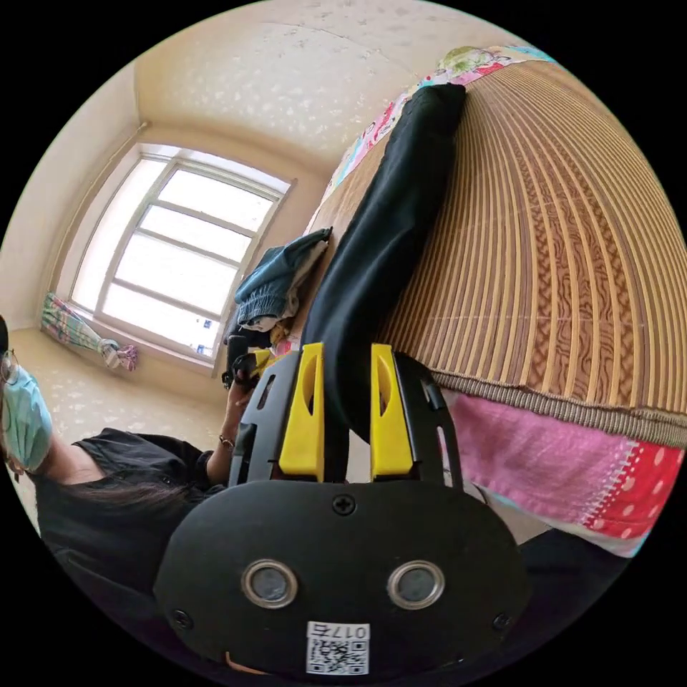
closest to lens, the point at (474, 284) or the point at (509, 265) = The point at (509, 265)
the point at (282, 217) depth estimate = 1446 millimetres
3D distance between the point at (411, 458) and the point at (348, 207) = 617 millimetres
the point at (411, 458) depth = 61 millimetres
depth of the point at (279, 442) = 67 millimetres
